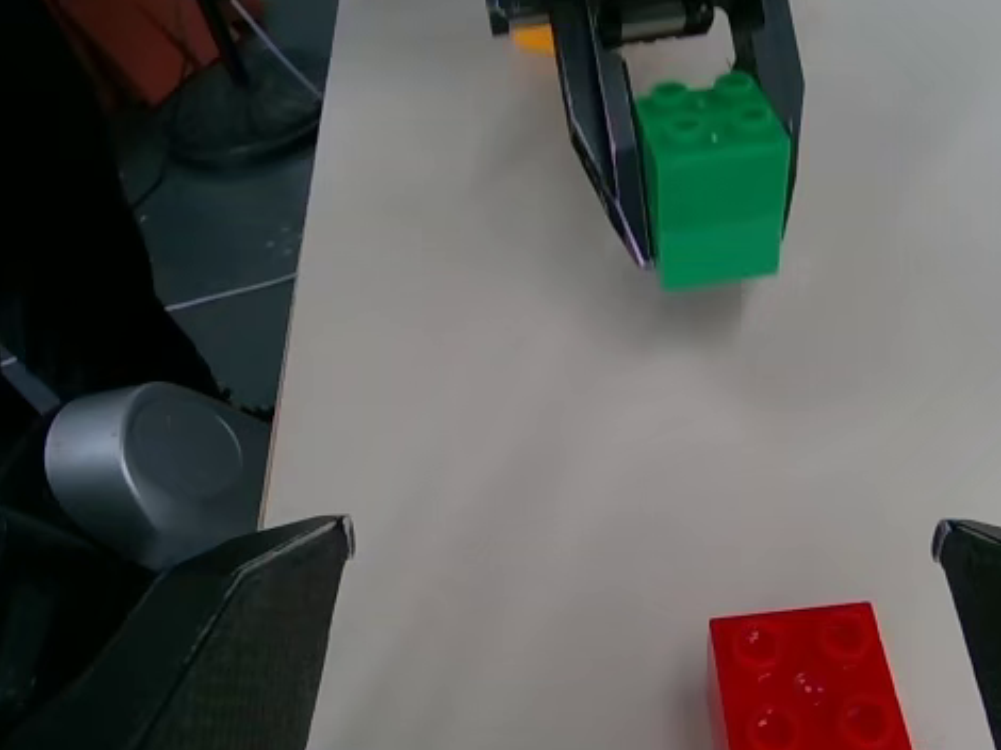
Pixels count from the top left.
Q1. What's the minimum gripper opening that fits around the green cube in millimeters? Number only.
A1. 32

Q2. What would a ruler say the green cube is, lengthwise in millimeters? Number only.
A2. 46

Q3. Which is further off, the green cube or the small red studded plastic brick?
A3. green cube

